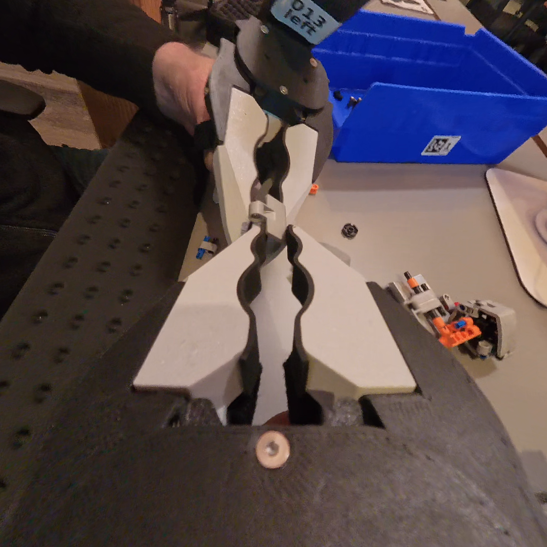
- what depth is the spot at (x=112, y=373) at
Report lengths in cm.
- Approximately 6.8 cm
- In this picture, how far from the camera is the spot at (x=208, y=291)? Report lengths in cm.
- Approximately 9.1 cm
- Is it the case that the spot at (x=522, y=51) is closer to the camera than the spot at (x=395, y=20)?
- No
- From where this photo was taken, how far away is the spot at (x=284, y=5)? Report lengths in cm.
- Approximately 16.2 cm
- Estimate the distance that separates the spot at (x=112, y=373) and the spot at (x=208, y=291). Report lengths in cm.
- Approximately 3.3 cm
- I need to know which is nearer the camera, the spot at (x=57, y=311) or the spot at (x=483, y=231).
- The spot at (x=57, y=311)
